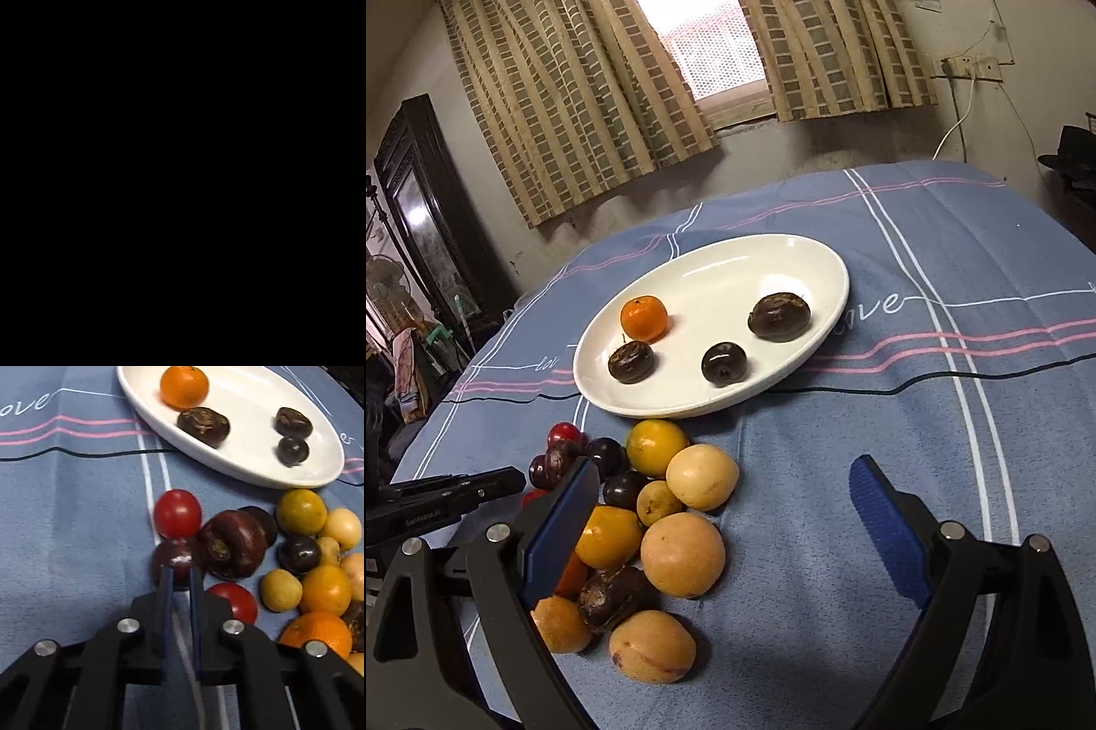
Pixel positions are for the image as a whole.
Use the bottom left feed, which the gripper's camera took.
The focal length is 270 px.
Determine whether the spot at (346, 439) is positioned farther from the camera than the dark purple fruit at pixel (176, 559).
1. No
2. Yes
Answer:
2
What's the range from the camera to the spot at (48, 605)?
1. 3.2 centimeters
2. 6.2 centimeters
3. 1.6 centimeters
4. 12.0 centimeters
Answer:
4
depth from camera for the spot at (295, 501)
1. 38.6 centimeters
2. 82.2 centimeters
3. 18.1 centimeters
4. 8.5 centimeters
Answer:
3
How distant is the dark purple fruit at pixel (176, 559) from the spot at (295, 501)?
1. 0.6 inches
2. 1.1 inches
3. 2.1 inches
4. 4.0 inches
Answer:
4
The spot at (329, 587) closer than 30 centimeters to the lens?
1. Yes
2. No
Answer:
1
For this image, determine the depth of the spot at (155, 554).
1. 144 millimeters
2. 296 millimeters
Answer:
1
